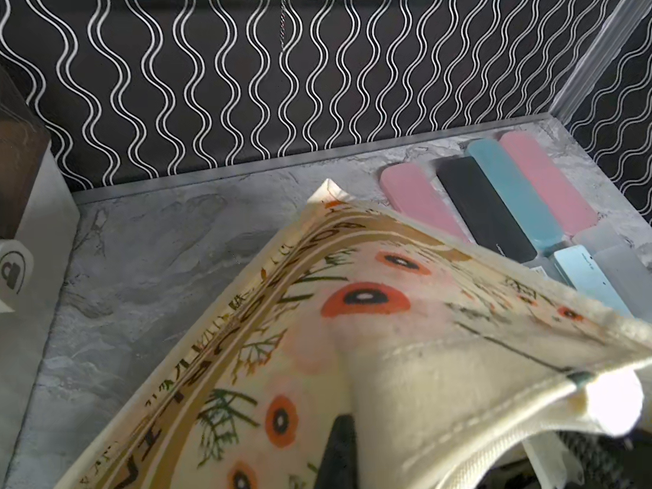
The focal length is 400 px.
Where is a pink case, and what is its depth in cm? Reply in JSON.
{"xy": [573, 212], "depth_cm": 67.9}
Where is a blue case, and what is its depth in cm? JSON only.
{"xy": [525, 204], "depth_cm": 66.2}
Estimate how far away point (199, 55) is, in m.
0.473
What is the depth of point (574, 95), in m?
0.837
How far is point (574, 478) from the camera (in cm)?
7.7
